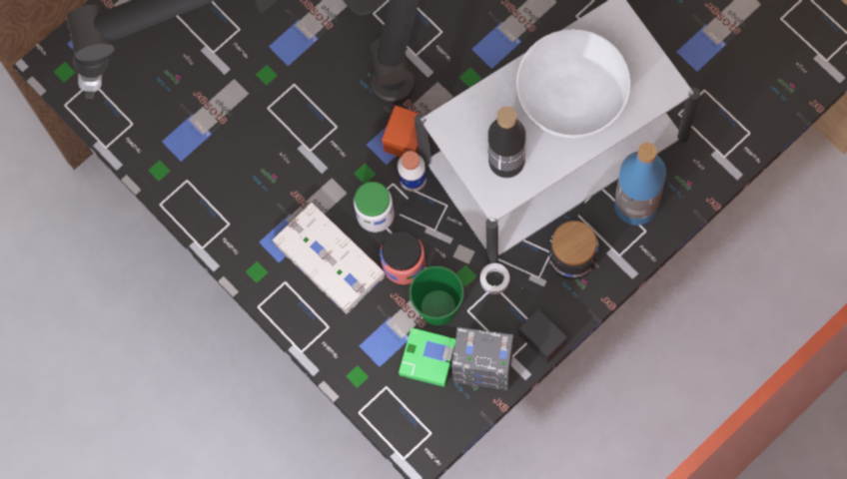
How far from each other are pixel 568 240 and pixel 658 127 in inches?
11.74

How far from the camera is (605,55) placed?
349.5cm

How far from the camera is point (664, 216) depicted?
12.155ft

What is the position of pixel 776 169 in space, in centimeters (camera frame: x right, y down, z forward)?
(71.5, -14.3, 435.1)

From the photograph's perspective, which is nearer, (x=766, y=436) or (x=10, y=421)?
(x=766, y=436)

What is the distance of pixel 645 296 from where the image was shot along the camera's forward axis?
429.1cm

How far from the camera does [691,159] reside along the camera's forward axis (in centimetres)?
373.0

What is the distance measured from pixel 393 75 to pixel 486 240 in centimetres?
33.2

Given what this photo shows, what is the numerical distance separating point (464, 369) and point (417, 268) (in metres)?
0.208

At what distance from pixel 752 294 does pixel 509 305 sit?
795mm

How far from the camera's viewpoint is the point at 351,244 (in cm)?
367.5

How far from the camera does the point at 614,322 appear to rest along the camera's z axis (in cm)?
428.0

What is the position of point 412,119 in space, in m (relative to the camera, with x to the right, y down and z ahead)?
(-0.020, -0.207, 3.692)

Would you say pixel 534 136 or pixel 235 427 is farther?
pixel 235 427

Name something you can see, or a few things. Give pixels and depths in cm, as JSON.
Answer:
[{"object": "block", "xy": [542, 335], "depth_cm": 360.0}, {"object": "box", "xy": [427, 357], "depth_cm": 362.7}]

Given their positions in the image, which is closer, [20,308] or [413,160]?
[413,160]

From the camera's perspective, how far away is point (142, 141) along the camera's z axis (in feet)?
12.389

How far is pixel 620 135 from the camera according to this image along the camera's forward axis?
3.500 meters
